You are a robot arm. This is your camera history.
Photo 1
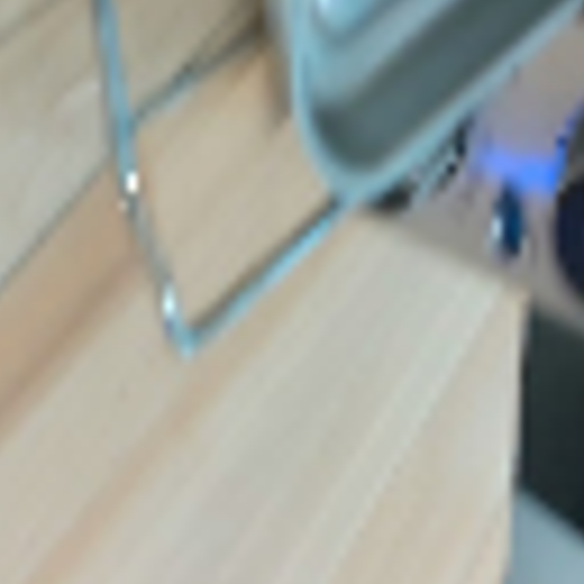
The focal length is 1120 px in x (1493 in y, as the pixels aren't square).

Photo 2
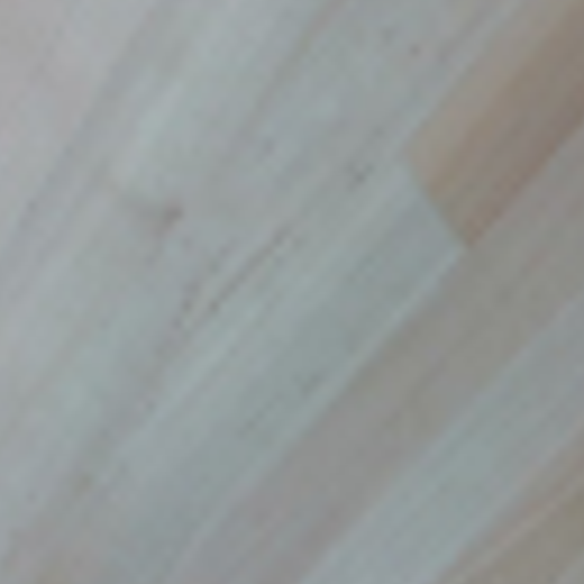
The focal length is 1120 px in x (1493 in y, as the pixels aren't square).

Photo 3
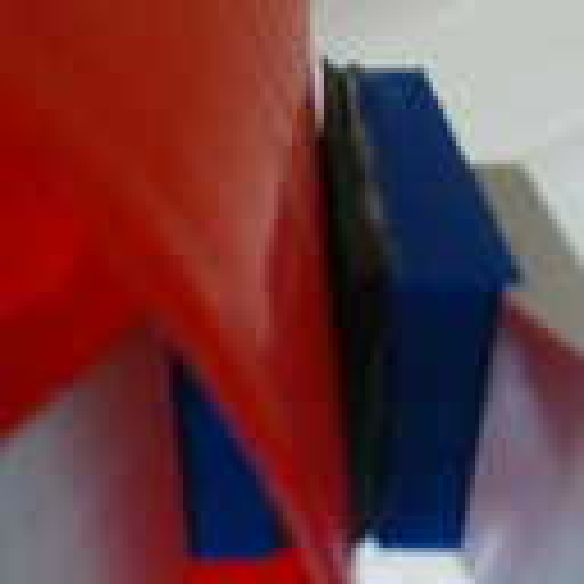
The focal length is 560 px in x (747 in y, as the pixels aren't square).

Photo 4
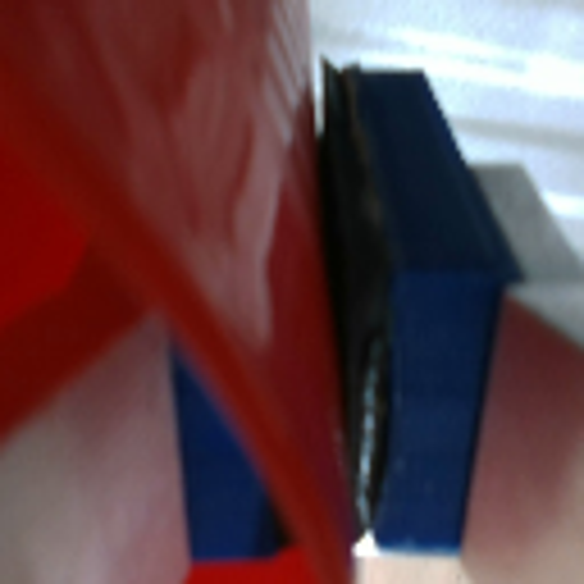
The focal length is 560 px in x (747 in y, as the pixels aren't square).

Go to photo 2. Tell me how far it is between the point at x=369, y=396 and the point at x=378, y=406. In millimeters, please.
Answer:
Estimated: 4 mm.
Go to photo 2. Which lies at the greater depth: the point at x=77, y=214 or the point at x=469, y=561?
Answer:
The point at x=469, y=561 is the farther one.
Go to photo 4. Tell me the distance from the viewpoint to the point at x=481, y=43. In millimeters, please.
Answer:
Close to 201 mm.
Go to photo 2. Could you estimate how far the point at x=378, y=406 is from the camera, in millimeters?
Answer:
I'd say 344 mm.
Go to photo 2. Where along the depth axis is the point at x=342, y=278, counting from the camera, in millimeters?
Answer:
It's about 321 mm away.
